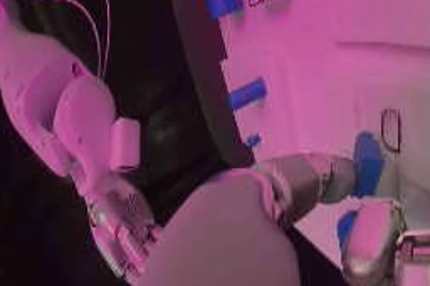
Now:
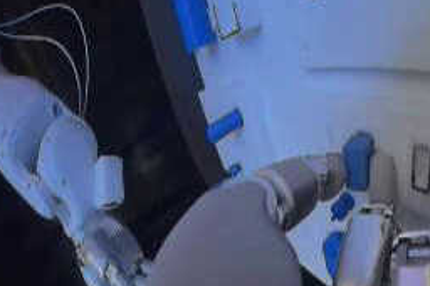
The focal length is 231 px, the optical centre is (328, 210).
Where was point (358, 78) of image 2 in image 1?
[390, 55]
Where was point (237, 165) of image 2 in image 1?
[256, 137]
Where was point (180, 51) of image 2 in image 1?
[204, 18]
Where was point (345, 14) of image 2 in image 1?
out of view
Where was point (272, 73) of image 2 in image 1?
[301, 44]
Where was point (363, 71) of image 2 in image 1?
[396, 49]
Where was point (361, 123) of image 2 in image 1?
[390, 102]
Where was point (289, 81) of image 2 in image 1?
[318, 53]
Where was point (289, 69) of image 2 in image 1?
[319, 41]
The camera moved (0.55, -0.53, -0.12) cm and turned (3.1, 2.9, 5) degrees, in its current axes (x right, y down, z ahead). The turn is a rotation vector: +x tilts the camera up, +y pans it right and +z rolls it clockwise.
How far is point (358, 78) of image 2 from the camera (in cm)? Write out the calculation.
In image 1: (390, 55)
Lens distortion: too large to triangulate
Estimated depth ≈ 11.4 cm
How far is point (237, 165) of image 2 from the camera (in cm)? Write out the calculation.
In image 1: (256, 137)
Lens distortion: too large to triangulate
Estimated depth ≈ 25.7 cm
